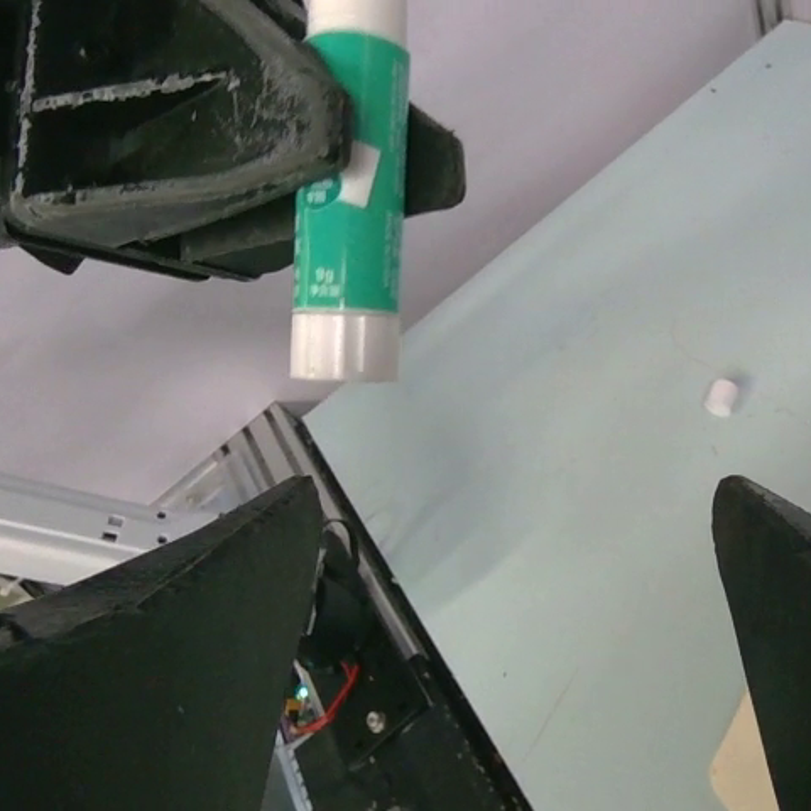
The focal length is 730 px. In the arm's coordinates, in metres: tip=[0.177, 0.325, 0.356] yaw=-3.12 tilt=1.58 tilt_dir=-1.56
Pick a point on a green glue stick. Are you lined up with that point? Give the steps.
Green glue stick: pixel (348, 203)
Going straight down, the gripper lands: below the picture
Offset right in the picture ≈ -0.002 m
Offset up in the picture ≈ 0.023 m
Picture right, in the arm's axes = (cos(yaw), sin(yaw)) = (cos(-3.12), sin(-3.12)) = (-1.000, -0.022)
Picture up, in the arm's axes = (-sin(yaw), cos(yaw)) = (0.022, -1.000)
Move = offset right · picture right + offset up · picture up = -0.002 · (-1.000, -0.022) + 0.023 · (0.022, -1.000) = (0.003, -0.023) m
Goal = tip + move = (0.177, 0.325) + (0.003, -0.023) = (0.180, 0.302) m
Distance to move = √(0.003² + (-0.023)²) = 0.023 m
Lined up (within 0.02 m)? 0.023 ≥ 0.02, so no
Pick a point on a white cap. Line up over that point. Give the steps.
White cap: pixel (343, 342)
Going straight down, the gripper lands: below the picture
Offset right in the picture ≈ -0.010 m
Offset up in the picture ≈ 0.005 m
Picture right, in the arm's axes = (cos(yaw), sin(yaw)) = (cos(-3.12), sin(-3.12)) = (-1.000, -0.022)
Picture up, in the arm's axes = (-sin(yaw), cos(yaw)) = (0.022, -1.000)
Move = offset right · picture right + offset up · picture up = -0.010 · (-1.000, -0.022) + 0.005 · (0.022, -1.000) = (0.010, -0.005) m
Goal = tip + move = (0.177, 0.325) + (0.010, -0.005) = (0.187, 0.320) m
Distance to move = √(0.010² + (-0.005)²) = 0.011 m
Lined up before moving (within 0.02 m)? 0.011 < 0.02, so yes
